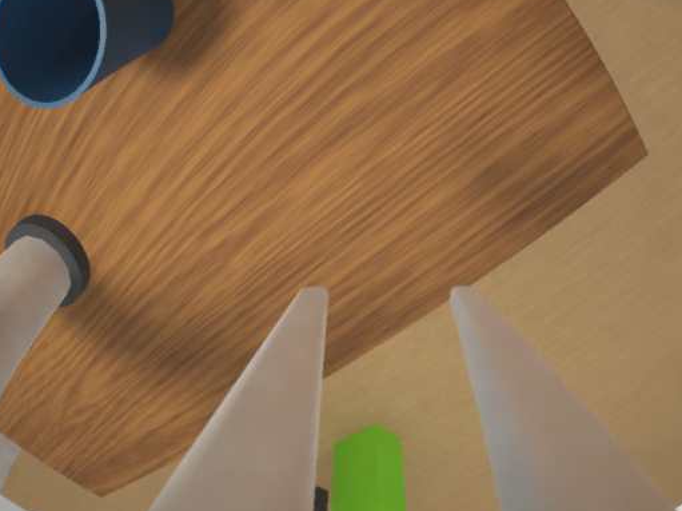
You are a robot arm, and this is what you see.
* **range delta the surface at (667,419) minus the surface at (441,327):** 15 in
* **range delta the surface at (264,195) minus the surface at (529,68):** 2 in
* **range delta the surface at (609,251) minus the surface at (36,198):** 38 in
* **range delta the surface at (6,98) minus the cup at pixel (66,27):** 3 in
* **distance from the cup at pixel (66,27) to the surface at (667,419):** 107 in
